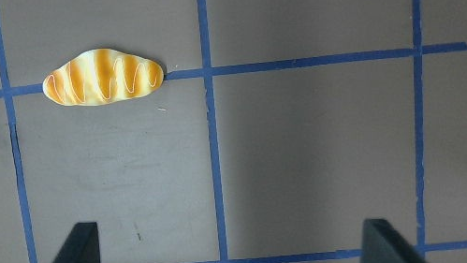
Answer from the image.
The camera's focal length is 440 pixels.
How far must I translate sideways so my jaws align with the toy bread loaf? left by 12.3 cm
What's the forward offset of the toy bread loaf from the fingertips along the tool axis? around 33.0 cm
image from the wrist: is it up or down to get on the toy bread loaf up
